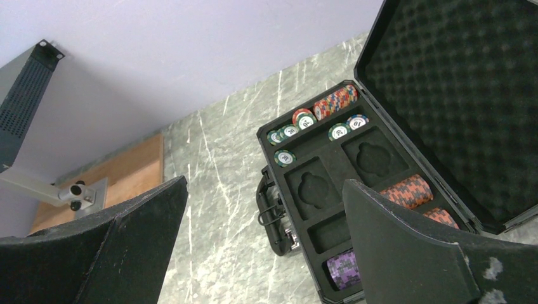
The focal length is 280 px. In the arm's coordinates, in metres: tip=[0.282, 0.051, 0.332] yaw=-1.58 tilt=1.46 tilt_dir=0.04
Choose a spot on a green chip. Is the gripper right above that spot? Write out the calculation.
Green chip: pixel (285, 158)
Where the gripper would land: (363, 275)
Offset right in the picture ≈ -0.096 m
Offset up in the picture ≈ 0.193 m
Picture right, in the arm's axes = (cos(yaw), sin(yaw)) = (cos(-1.58), sin(-1.58)) = (-0.009, -1.000)
Picture up, in the arm's axes = (-sin(yaw), cos(yaw)) = (1.000, -0.009)
Move = offset right × picture right + offset up × picture up = -0.096 × (-0.009, -1.000) + 0.193 × (1.000, -0.009) = (0.194, 0.094) m
Goal = tip + move = (0.282, 0.051) + (0.194, 0.094) = (0.476, 0.145) m
Distance to move = √(0.194² + 0.094²) = 0.216 m
Lined up (within 0.02 m)? 0.216 ≥ 0.02, so no
